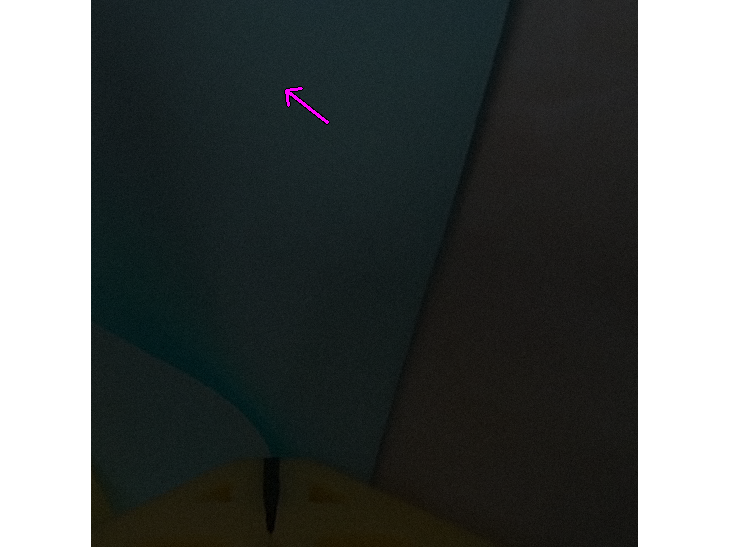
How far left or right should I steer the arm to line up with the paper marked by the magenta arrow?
It's 2 millimetres to the right.

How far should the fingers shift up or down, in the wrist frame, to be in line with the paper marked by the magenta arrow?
A correction of 52 millimetres up.

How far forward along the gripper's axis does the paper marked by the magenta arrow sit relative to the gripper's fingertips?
Around 23 millimetres forward.

